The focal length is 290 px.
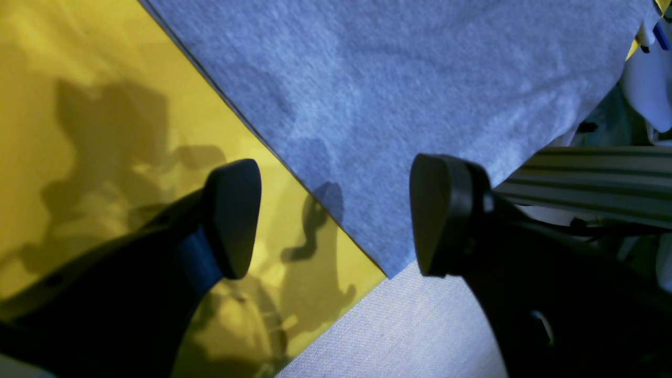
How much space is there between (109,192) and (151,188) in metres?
0.02

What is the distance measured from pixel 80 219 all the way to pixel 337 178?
148 millimetres

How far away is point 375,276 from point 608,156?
0.989 feet

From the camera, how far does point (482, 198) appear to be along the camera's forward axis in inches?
2.79

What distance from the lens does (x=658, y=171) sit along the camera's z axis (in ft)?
0.87

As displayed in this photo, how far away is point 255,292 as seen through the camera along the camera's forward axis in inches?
7.44

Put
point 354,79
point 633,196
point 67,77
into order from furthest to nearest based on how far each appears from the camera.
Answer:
1. point 633,196
2. point 354,79
3. point 67,77

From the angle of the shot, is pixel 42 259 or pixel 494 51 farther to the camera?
pixel 494 51

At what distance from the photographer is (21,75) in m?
0.13

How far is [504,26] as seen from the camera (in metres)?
0.24

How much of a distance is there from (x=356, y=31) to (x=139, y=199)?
0.17 m

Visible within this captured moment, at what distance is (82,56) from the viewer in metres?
0.14

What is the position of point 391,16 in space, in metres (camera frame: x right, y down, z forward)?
(0.035, -0.123, 0.199)

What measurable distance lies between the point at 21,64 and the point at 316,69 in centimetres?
14.8

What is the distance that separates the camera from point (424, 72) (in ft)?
0.71

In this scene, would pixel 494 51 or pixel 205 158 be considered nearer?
pixel 205 158

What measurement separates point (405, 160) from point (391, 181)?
19 mm

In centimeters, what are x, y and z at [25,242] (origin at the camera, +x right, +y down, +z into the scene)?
(-16.4, 2.6, 14.5)

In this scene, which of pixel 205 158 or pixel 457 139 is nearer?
pixel 205 158

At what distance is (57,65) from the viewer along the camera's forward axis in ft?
0.45

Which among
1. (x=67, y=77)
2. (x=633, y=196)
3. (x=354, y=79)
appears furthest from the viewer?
(x=633, y=196)

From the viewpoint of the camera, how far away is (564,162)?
0.35 m

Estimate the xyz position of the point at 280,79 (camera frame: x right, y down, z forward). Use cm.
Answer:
(-3.8, -7.0, 17.8)
